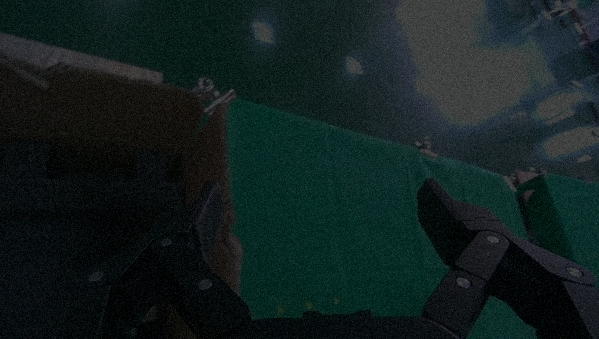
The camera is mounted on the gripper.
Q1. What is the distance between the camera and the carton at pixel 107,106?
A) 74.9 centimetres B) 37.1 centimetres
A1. B) 37.1 centimetres

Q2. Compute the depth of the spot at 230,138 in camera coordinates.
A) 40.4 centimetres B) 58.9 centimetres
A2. B) 58.9 centimetres

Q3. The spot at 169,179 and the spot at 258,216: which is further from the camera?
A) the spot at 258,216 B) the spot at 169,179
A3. A) the spot at 258,216

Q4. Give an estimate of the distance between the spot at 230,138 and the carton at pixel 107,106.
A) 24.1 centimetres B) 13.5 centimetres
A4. A) 24.1 centimetres

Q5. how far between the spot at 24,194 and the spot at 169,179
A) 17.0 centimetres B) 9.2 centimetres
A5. A) 17.0 centimetres

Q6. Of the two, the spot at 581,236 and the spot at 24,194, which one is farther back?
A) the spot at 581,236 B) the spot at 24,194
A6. A) the spot at 581,236

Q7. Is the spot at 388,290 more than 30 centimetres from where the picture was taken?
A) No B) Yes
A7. B) Yes

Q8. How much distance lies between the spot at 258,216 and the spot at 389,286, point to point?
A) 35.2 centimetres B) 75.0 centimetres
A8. A) 35.2 centimetres

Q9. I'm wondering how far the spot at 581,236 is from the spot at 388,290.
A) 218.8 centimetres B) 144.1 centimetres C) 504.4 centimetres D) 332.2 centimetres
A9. B) 144.1 centimetres

